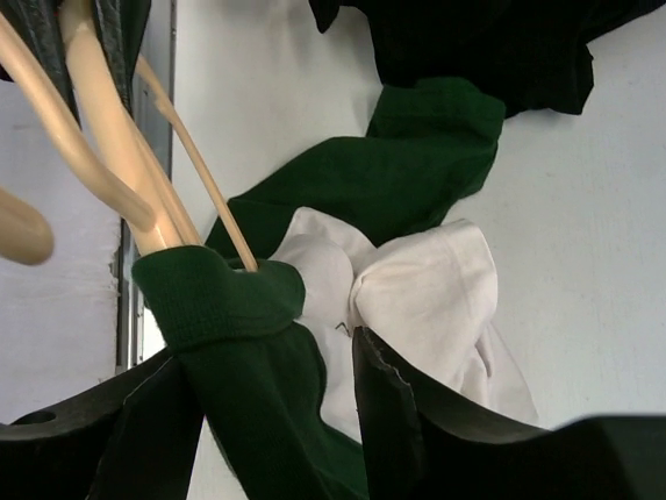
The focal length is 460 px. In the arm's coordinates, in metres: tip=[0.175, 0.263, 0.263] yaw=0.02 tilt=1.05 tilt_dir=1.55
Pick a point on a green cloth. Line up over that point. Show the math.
Green cloth: pixel (391, 183)
Spot straight below the gripper: (283, 336)
Offset right in the image ≈ 0.093 m
Offset up in the image ≈ 0.140 m
Image right, in the arm's axes = (cos(yaw), sin(yaw)) = (cos(0.02), sin(0.02)) = (1.000, 0.020)
Image up, in the arm's axes = (-sin(yaw), cos(yaw)) = (-0.020, 1.000)
Move = offset right × image right + offset up × image up = 0.093 × (1.000, 0.020) + 0.140 × (-0.020, 1.000) = (0.090, 0.142) m
New position = tip + move = (0.175, 0.263) + (0.090, 0.142) = (0.265, 0.405) m
Length of the move = √(0.090² + 0.142²) = 0.168 m
Lined up before the move (within 0.02 m)? 0.168 ≥ 0.02, so no
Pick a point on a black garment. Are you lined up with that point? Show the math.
Black garment: pixel (520, 49)
Spot straight below the gripper: (283, 336)
Offset right in the image ≈ 0.185 m
Offset up in the image ≈ 0.233 m
Image right, in the arm's axes = (cos(yaw), sin(yaw)) = (cos(0.02), sin(0.02)) = (1.000, 0.020)
Image up, in the arm's axes = (-sin(yaw), cos(yaw)) = (-0.020, 1.000)
Move = offset right × image right + offset up × image up = 0.185 × (1.000, 0.020) + 0.233 × (-0.020, 1.000) = (0.180, 0.237) m
New position = tip + move = (0.175, 0.263) + (0.180, 0.237) = (0.355, 0.500) m
Length of the move = √(0.180² + 0.237²) = 0.298 m
Lined up (within 0.02 m)? 0.298 ≥ 0.02, so no
